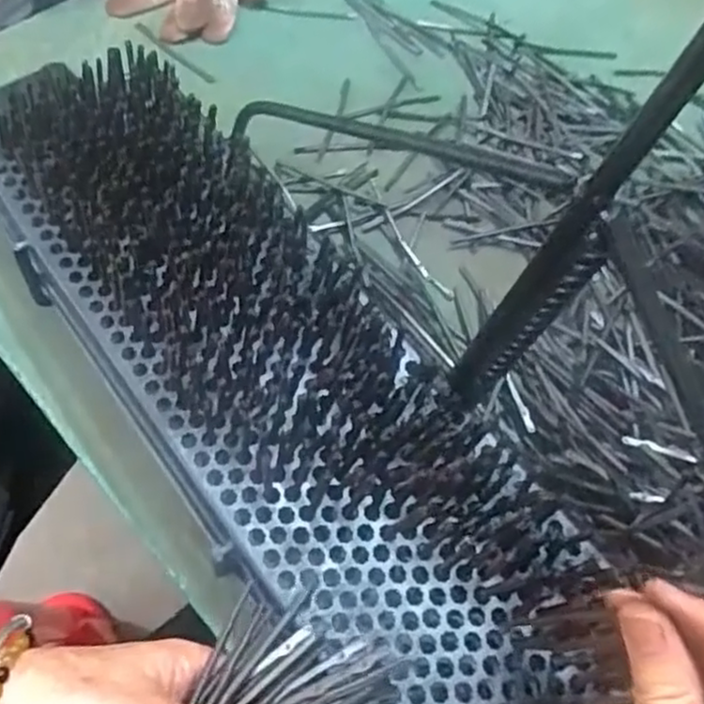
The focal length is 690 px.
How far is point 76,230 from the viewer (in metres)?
0.381

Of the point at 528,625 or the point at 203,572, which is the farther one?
the point at 203,572

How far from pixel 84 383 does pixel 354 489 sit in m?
0.195

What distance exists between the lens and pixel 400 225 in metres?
0.534

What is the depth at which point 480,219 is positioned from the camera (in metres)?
0.542

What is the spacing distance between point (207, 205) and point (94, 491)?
2.669 ft

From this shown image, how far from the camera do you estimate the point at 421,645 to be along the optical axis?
0.320m

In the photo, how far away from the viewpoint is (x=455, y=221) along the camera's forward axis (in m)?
0.539

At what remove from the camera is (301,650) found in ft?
1.000

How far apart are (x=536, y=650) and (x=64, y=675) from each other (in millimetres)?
202

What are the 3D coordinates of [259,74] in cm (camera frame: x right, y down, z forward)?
(-8.0, -23.9, 57.9)

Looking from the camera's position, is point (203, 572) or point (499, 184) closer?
point (203, 572)

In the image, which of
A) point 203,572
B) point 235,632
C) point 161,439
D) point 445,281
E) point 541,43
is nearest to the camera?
point 235,632

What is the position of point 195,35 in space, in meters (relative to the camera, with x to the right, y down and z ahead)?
(-0.138, -0.280, 0.584)

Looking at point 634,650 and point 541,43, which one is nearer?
point 634,650

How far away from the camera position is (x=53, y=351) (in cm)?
43.2

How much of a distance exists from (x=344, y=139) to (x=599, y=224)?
341 mm

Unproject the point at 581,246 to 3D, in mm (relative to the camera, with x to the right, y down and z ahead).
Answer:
(83, -39, 264)

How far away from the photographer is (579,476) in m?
0.427

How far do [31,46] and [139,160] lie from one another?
0.941 feet

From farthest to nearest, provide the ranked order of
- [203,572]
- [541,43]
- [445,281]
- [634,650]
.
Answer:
[541,43] > [445,281] > [203,572] > [634,650]

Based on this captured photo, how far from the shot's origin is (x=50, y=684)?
25.6 centimetres

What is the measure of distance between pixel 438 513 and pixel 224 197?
20.0cm
